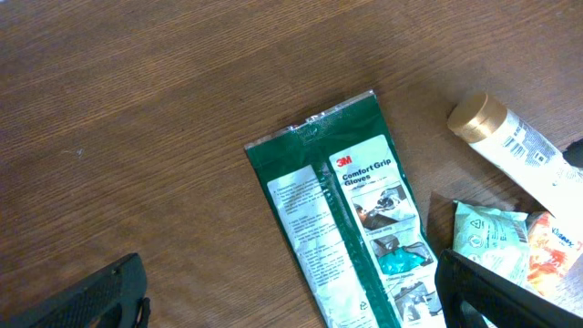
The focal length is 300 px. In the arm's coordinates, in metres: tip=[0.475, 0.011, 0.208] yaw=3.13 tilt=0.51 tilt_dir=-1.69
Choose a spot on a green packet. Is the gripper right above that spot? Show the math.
Green packet: pixel (326, 165)
Spot straight below the gripper: (279, 208)
Error right in the image ≈ 0.047 m
Error up in the image ≈ 0.044 m
Image right, in the arm's axes = (cos(yaw), sin(yaw)) = (cos(3.13), sin(3.13)) = (-1.000, 0.012)
Image up, in the arm's axes = (-sin(yaw), cos(yaw)) = (-0.012, -1.000)
Move = error right * image right + error up * image up = 0.047 * (-1.000, 0.012) + 0.044 * (-0.012, -1.000) = (-0.048, -0.043) m
Goal = tip + move = (0.475, 0.011) + (-0.048, -0.043) = (0.427, -0.032) m
Distance to move = sqrt((-0.048)^2 + (-0.043)^2) = 0.064 m
Lined up (within 0.02 m)? 0.064 >= 0.02, so no
